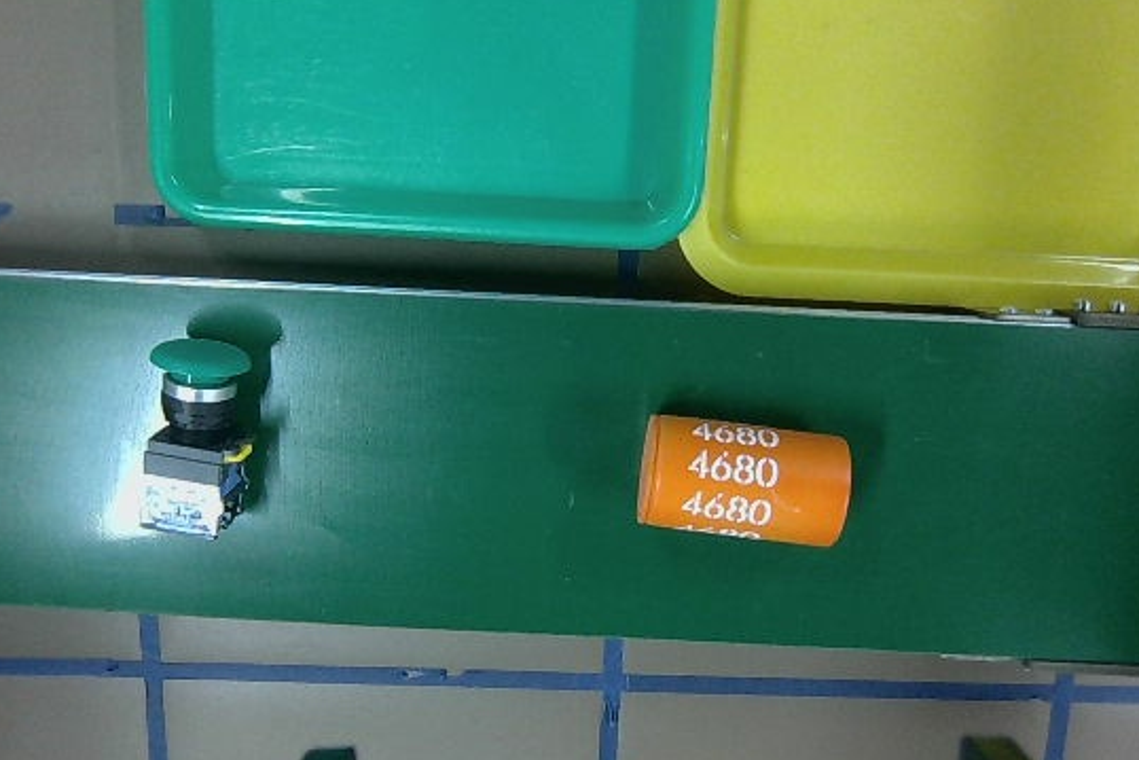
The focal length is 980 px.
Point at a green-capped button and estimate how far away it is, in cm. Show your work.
Location: (197, 363)
Edge pixels: (153, 363), (250, 363)
Size in the image = 250 − 153 = 97 px
True size ≈ 3.9 cm
Depth = focal length × true size / size in the image = 980 × 3.9 / 97 = 39.4 cm
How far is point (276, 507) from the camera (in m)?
0.433
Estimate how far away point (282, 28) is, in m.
0.454
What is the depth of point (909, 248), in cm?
47.1
